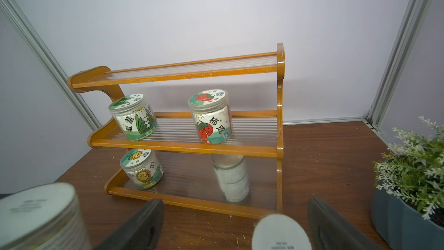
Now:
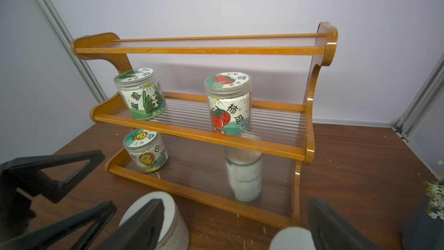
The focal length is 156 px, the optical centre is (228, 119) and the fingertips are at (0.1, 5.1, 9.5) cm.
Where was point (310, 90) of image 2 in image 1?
[279, 98]
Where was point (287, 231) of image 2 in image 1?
[267, 218]
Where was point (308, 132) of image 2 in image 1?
[278, 133]
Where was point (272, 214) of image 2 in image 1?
[260, 209]
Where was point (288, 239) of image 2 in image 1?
[268, 224]
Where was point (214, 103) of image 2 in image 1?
[198, 118]
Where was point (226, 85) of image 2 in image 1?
[206, 102]
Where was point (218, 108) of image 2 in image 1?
[201, 122]
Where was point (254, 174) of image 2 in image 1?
[239, 175]
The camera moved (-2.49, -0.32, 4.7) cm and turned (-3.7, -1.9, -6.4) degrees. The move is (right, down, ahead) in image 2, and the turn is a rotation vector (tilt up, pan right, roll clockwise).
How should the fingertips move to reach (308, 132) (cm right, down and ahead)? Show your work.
Same point in image 1: (278, 133)
Lens distortion: small
Without the rotation = (278, 133) rotated by (3.7, 1.9, 6.4) degrees = (282, 129)
Shift in x = 282 - 308 = -26 px
Pixels from centre = 282 - 228 = 54 px
Depth = (focal length · move right - pixels from centre · move ahead) / shift = (156 · (-2.49) - 54 · 4.7) / (-26) = (-388.44 - 253.8) / (-26) = -642.24 / (-26) = 24.7 cm
Right of the camera ≈ 12.6 cm
Down from the camera ≈ 1.9 cm
Offset = (right, down, depth) - fingertips = (12.6, 1.9, 24.7) - (0.1, 5.1, 9.5) = (12.5, -3.2, 15.2) cm
Between the fingers? no
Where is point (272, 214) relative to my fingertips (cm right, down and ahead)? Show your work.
Same point in image 1: (260, 209)
Lens distortion: small
Without the rotation = (260, 209) rotated by (3.7, 1.9, 6.4) degrees = (255, 200)
Shift in x = 255 - 272 = -17 px
Pixels from centre = 255 - 228 = 27 px
Depth = (focal length · move right - pixels from centre · move ahead) / shift = (156 · (-2.49) - 27 · 4.7) / (-17) = (-388.44 - 126.9) / (-17) = -515.34 / (-17) = 30.3 cm
Right of the camera ≈ 8.5 cm
Down from the camera ≈ 17.2 cm
Offset = (right, down, depth) - fingertips = (8.5, 17.2, 30.3) - (0.1, 5.1, 9.5) = (8.4, 12.1, 20.8) cm
Between the fingers? no
